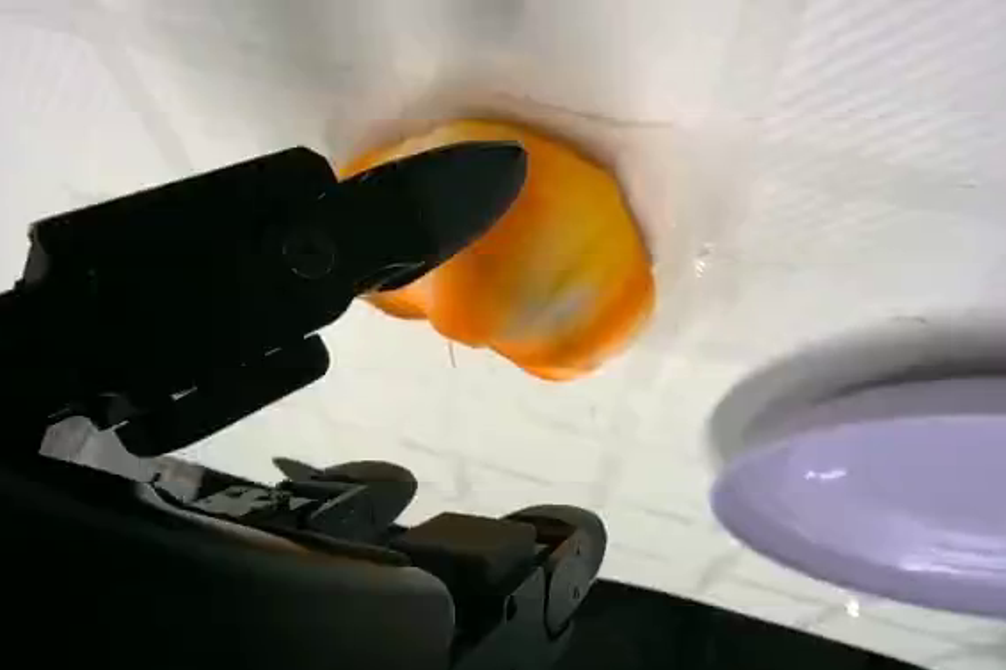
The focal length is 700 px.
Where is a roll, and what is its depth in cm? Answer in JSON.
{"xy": [557, 265], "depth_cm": 17.9}
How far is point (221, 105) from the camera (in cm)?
20.4
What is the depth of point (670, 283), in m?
0.217
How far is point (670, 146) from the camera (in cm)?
17.1
